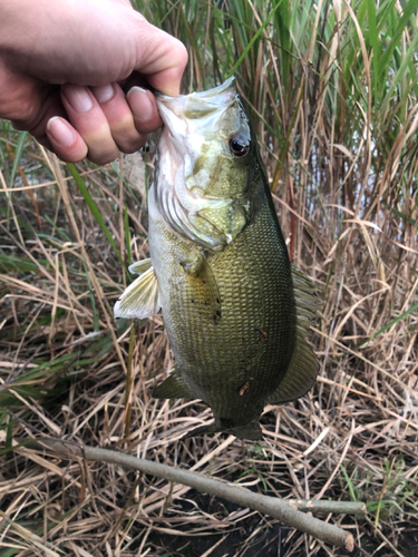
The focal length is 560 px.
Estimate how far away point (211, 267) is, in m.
0.510
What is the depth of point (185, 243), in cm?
51.0
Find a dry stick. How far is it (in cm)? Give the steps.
Pixel: (226, 494)
Endpoints: (32, 443), (350, 534)
Size in pixels = sqrt((350 - 32)^2 + (534 - 443)^2) = 331 px
Real size ≈ 38.0 cm
Distance = focal length * real size / size in pixels = 560 * 38.0 / 331 = 64.3 cm
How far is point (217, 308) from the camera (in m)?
0.509
